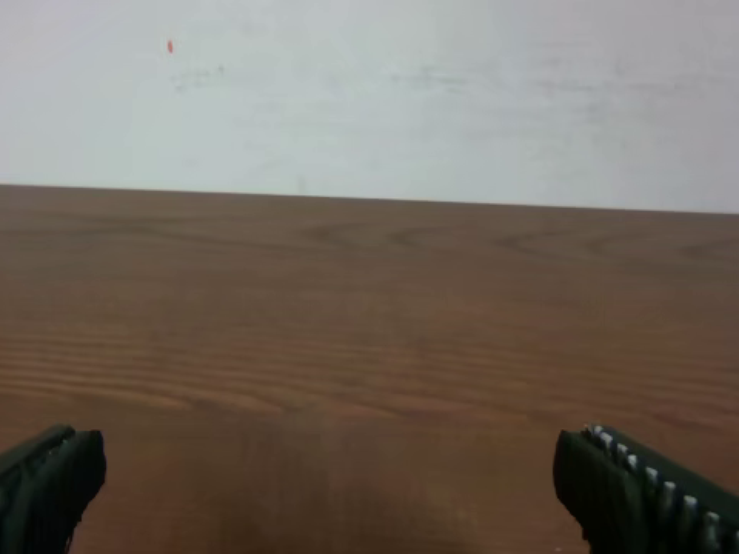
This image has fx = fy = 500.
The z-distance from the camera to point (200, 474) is 10.9 inches.
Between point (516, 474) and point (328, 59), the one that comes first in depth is point (516, 474).
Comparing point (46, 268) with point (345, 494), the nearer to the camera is point (345, 494).
